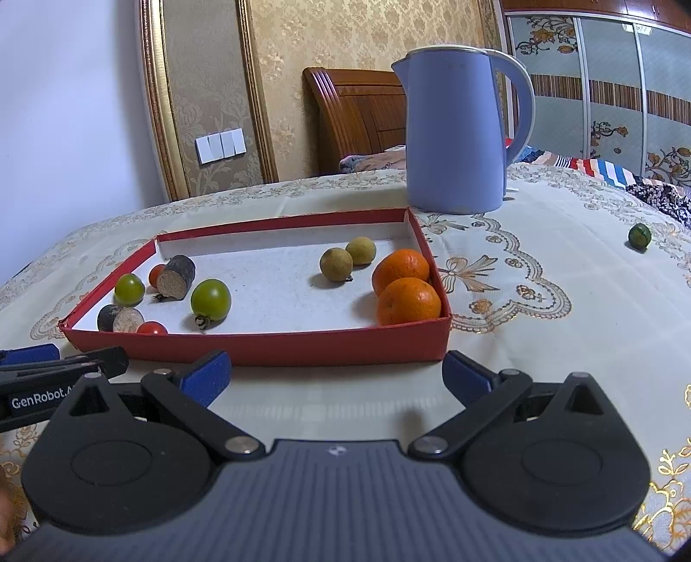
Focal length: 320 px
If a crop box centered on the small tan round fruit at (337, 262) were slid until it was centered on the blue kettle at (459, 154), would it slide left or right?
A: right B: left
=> A: right
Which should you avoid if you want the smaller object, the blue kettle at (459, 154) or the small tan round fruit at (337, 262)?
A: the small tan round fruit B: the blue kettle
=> B: the blue kettle
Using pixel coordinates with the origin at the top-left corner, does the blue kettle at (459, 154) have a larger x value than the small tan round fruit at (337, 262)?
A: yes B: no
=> A: yes
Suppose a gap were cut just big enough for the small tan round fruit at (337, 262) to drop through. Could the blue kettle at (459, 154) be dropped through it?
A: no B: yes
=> A: no
